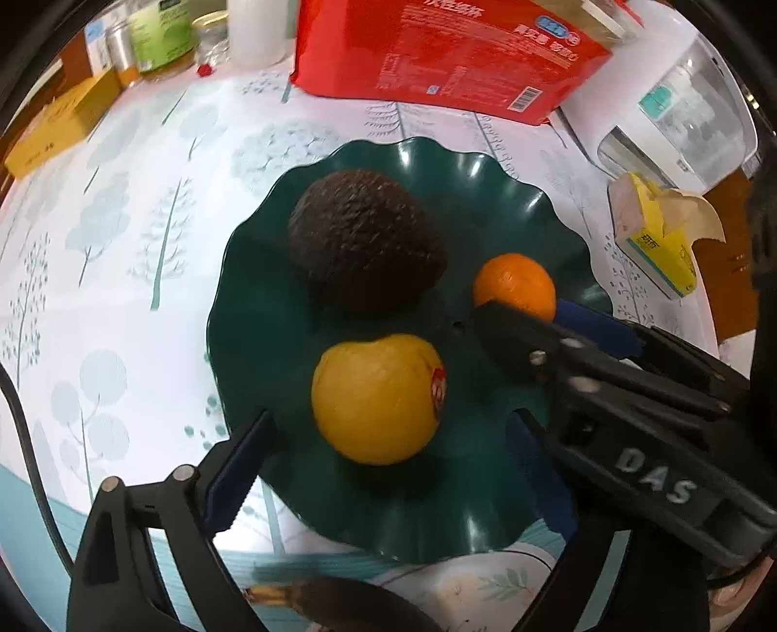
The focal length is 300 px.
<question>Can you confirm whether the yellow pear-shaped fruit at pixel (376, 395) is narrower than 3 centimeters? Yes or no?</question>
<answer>No.</answer>
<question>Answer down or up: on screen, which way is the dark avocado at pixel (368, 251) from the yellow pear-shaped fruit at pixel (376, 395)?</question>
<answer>Up.</answer>
